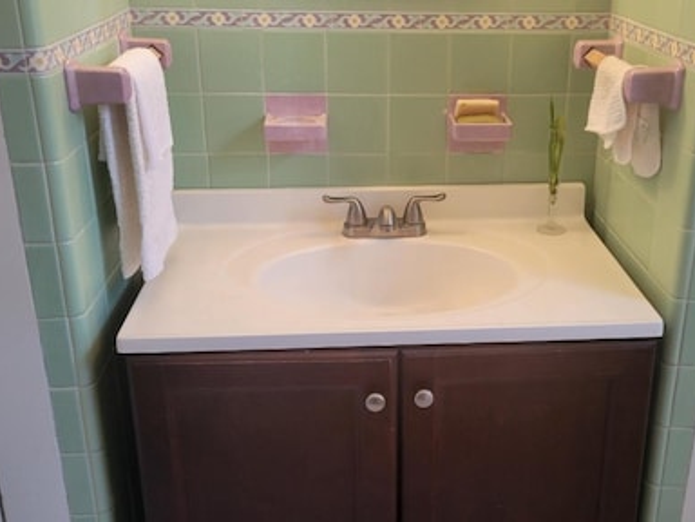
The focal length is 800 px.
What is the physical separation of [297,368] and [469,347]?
10.9 inches

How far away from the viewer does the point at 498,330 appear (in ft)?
4.16

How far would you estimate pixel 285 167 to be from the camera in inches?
66.6

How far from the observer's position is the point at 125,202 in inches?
52.1

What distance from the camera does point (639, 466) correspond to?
4.50ft

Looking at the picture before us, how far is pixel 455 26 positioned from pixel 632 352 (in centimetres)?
74

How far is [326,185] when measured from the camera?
1709mm

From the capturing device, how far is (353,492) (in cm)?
137

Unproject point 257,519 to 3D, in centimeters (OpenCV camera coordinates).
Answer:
(-15, 44, 140)

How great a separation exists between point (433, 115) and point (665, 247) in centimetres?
58

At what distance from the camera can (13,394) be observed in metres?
1.29

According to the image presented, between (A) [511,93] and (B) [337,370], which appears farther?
(A) [511,93]

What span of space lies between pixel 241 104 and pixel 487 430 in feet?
2.65

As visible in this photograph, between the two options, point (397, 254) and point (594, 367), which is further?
point (397, 254)

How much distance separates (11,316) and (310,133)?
2.12 ft

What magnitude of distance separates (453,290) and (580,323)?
374 millimetres

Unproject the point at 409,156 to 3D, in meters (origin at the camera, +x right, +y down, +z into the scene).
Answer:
(0.13, -0.22, 1.69)

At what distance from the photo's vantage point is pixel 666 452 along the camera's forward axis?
1.36 metres

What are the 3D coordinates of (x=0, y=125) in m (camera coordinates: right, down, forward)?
(-0.47, -0.18, 1.14)

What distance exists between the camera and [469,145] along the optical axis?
1669 mm

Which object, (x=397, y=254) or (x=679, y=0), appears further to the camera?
(x=397, y=254)
